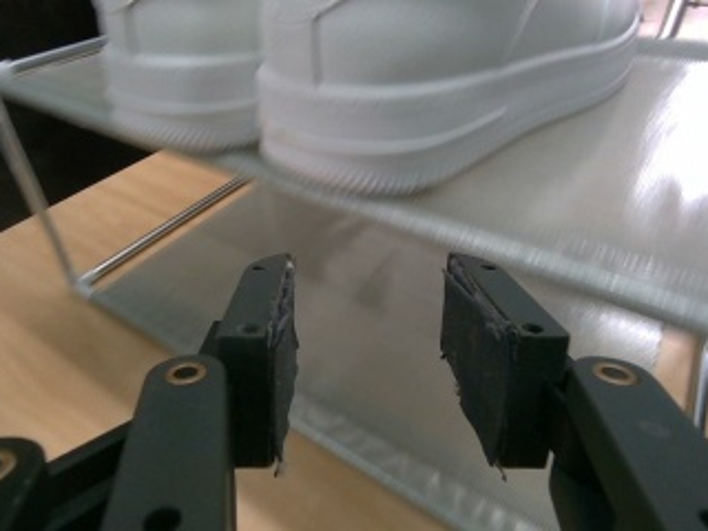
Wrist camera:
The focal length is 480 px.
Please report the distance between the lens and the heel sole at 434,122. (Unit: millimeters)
About 176 mm
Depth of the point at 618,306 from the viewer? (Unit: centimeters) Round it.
About 14 cm
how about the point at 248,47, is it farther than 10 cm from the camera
Yes
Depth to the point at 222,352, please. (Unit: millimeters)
About 73 mm
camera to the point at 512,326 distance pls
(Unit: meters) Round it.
About 0.08 m
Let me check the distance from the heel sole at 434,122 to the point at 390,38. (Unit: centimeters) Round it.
About 3 cm
